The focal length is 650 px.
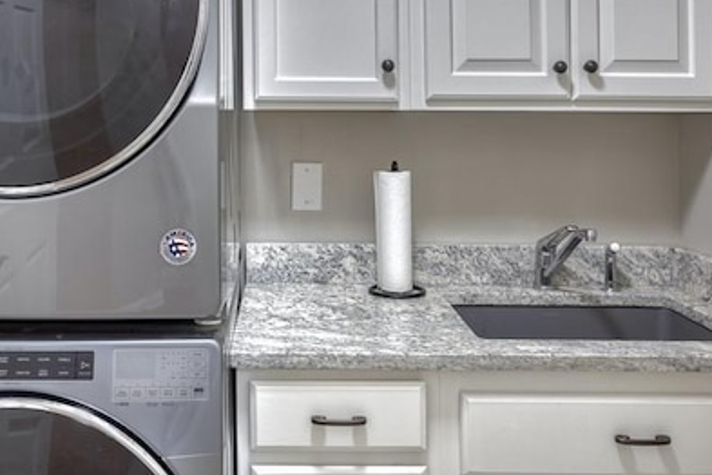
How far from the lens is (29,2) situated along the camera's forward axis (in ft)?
3.21

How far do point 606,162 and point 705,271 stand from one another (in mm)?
368

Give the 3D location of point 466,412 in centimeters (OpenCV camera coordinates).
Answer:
(20, 32, 128)

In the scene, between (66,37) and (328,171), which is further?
(328,171)

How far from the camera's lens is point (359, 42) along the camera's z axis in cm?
151

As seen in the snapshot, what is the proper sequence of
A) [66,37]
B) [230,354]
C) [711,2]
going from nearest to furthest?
[66,37]
[230,354]
[711,2]

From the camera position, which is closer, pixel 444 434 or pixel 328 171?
pixel 444 434

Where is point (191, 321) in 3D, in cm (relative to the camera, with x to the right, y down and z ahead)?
(-30, 15, 114)

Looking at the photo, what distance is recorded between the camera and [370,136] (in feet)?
5.95

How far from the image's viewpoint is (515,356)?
4.13 ft

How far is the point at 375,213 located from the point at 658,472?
31.9 inches

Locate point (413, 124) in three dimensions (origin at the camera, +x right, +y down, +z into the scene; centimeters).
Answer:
(16, -32, 183)

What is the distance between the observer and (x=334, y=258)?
181 cm

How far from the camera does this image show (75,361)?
3.43ft

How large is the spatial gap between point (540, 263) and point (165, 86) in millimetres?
1158

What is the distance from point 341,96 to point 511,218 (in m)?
0.65

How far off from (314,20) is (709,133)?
104 centimetres

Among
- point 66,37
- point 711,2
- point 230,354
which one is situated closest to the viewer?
point 66,37

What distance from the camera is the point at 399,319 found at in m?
1.47

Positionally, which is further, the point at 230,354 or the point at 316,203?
the point at 316,203

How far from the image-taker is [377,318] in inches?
58.0

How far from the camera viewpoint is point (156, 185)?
1.06 m

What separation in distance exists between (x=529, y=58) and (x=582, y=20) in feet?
0.48
